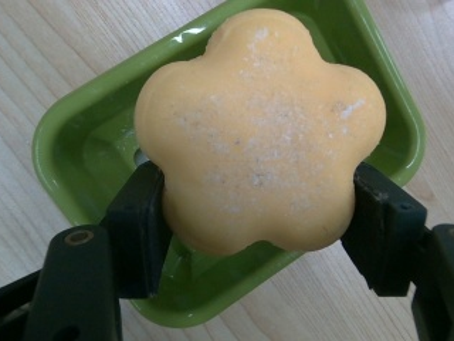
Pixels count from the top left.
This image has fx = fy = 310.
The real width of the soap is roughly 5.5 cm.
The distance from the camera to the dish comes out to 10.5 cm.
